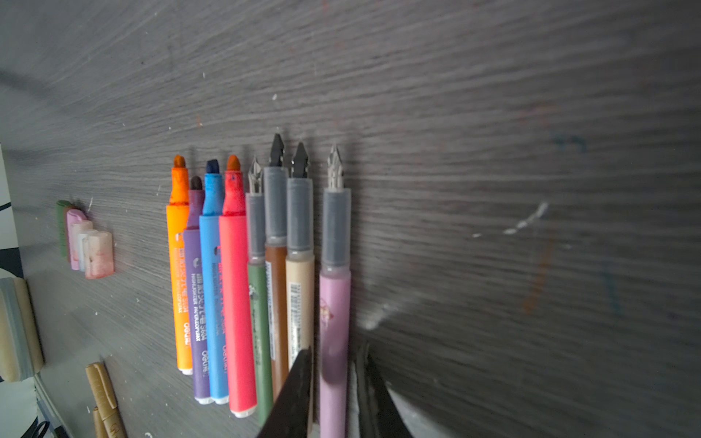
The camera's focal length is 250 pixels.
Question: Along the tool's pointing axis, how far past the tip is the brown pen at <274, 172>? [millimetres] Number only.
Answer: 36

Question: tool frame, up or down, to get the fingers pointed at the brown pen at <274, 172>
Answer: up

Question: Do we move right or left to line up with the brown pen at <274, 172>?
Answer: left

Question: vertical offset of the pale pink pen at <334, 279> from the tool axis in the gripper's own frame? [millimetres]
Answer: up 29

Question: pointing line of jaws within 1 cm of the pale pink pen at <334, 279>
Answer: nope

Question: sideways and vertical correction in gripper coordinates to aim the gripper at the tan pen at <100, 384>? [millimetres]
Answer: left 251, then down 178

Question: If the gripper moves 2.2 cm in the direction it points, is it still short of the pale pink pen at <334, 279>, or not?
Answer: nope

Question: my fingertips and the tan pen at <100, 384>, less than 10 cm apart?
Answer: nope

